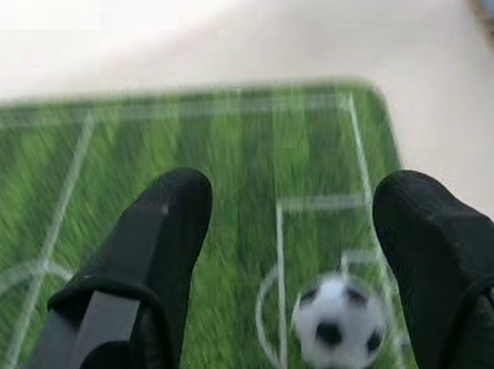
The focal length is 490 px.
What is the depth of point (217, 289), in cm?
14.7
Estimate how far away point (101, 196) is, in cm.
17.9
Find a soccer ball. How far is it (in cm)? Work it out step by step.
Position in the image: (338, 315)
Opposite edges: (293, 324), (384, 324)
Apparent size = 384 - 293 = 91 px
True size ≈ 2.3 cm
Distance from the camera = focal length · true size / apparent size = 490 · 2.3 / 91 = 12.4 cm
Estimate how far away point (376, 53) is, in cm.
21.9
